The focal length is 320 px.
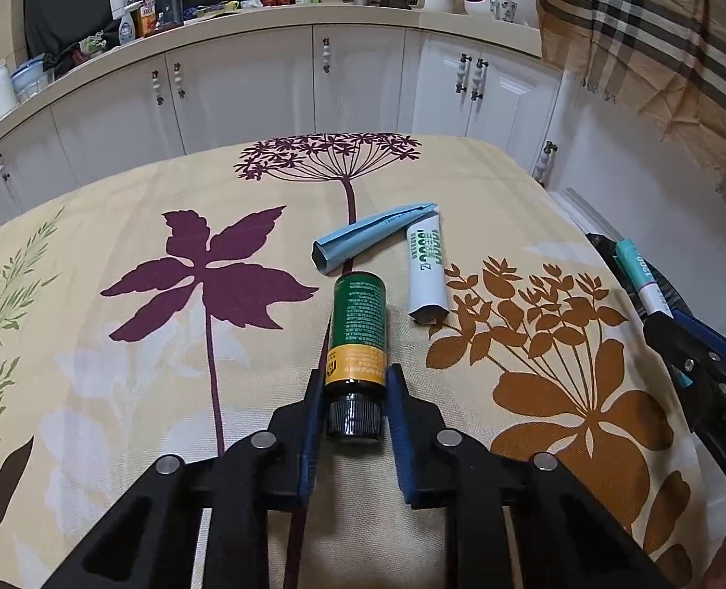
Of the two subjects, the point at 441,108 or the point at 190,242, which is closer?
the point at 190,242

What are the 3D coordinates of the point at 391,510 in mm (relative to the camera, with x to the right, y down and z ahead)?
(10, 77, 95)

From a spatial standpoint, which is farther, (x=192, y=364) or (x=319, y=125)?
(x=319, y=125)

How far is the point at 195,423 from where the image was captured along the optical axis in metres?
0.110

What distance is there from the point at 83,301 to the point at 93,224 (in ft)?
0.326

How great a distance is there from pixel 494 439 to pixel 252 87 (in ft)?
3.342

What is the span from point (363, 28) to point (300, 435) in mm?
1053

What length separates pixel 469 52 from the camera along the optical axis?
617 mm

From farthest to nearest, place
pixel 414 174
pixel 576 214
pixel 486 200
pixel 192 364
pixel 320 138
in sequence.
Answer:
pixel 576 214 → pixel 320 138 → pixel 414 174 → pixel 486 200 → pixel 192 364

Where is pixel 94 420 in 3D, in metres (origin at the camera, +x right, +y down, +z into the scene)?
(-0.127, 0.059, 0.102)

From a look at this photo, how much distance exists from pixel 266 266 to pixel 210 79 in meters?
0.896

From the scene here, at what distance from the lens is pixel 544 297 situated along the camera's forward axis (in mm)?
160

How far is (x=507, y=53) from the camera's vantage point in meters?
0.507

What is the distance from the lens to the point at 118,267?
0.542 feet

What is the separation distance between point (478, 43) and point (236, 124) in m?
0.738

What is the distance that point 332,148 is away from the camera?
0.865ft

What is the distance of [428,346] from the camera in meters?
0.140

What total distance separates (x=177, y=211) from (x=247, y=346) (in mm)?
140

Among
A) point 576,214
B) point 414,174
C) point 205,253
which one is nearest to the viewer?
point 205,253

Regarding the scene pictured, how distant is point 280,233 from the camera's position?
18.8cm

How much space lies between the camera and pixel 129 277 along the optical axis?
0.160 m

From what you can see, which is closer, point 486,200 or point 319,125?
point 486,200

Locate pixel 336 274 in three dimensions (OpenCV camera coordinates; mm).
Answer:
(-14, -10, 167)
